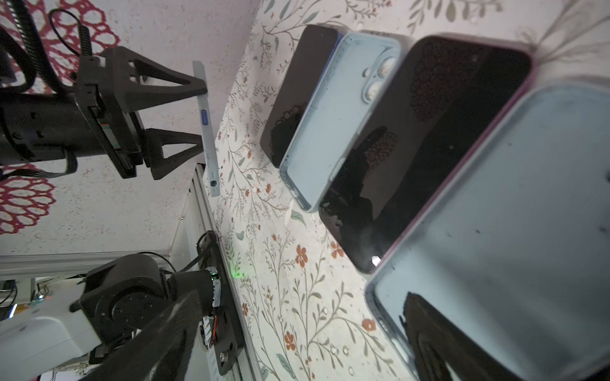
Please compute the straight-line distance between the light blue case near column 511, row 231 and the spot at column 464, row 271. Reply in plain English.
The real-world distance between the light blue case near column 511, row 231 and the spot at column 464, row 271 is approximately 2.9 centimetres.
Tell me the distance from the viewpoint to the light blue case near column 511, row 231. Reply in plain English.
Seen from the camera, the light blue case near column 511, row 231 lies at a depth of 10.3 centimetres.
Measure how much further back the spot at column 264, row 319 is relative to the spot at column 464, row 271. Reply in plain English.
Seen from the camera, the spot at column 264, row 319 lies further off than the spot at column 464, row 271 by about 12.9 centimetres.
Need depth of the spot at column 482, row 63 from the camera. Reply in plain English.
From the lens, the spot at column 482, row 63 is about 11.4 centimetres away.
The spot at column 451, row 58 is how far from the camera? Reply in plain English.
Seen from the camera, the spot at column 451, row 58 lies at a depth of 12.5 centimetres.
Guess how far the spot at column 233, row 39 is from the lens. Reply in plain English.
Measured from the camera, the spot at column 233, row 39 is 44.3 centimetres away.
